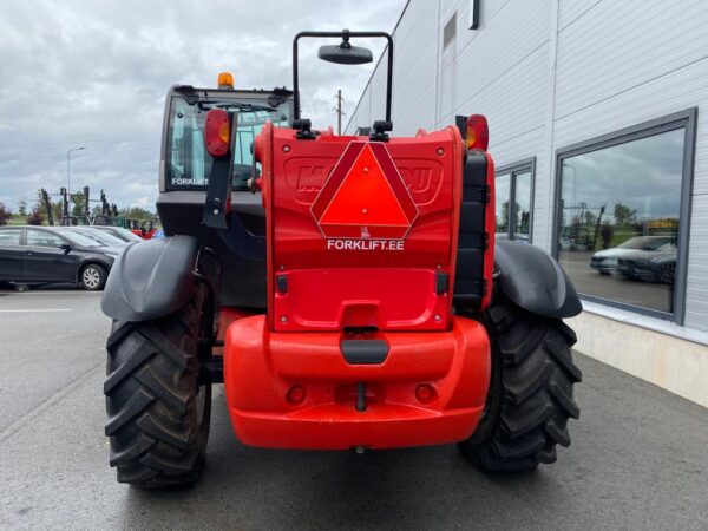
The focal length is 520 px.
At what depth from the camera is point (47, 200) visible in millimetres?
39594

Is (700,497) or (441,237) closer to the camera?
(441,237)

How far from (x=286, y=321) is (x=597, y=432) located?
8.87 feet

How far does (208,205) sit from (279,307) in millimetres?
603

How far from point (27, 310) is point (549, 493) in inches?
368

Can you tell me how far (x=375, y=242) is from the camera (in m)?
2.25

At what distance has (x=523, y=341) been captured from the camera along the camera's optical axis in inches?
107

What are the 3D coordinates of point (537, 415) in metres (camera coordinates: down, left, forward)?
(0.78, -0.95, 2.70)

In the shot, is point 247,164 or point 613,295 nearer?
point 247,164

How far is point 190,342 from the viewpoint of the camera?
2652mm

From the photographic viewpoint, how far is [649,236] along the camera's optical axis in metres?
5.73

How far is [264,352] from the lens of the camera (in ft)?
7.12

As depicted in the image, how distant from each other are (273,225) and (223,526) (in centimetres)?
151

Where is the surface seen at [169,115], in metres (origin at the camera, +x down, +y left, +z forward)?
(-1.15, 1.41, 4.00)

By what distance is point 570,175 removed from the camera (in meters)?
7.38

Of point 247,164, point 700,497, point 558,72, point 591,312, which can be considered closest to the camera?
point 700,497

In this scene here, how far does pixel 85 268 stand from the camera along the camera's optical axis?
38.9 ft

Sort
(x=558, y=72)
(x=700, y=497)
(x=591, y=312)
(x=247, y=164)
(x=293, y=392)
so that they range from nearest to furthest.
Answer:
(x=293, y=392)
(x=700, y=497)
(x=247, y=164)
(x=591, y=312)
(x=558, y=72)

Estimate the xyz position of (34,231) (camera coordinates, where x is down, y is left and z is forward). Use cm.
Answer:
(-77, 730, 1195)

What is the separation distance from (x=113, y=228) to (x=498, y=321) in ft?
49.5

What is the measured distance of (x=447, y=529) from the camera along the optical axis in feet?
8.37

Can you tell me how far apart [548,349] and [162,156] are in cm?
303
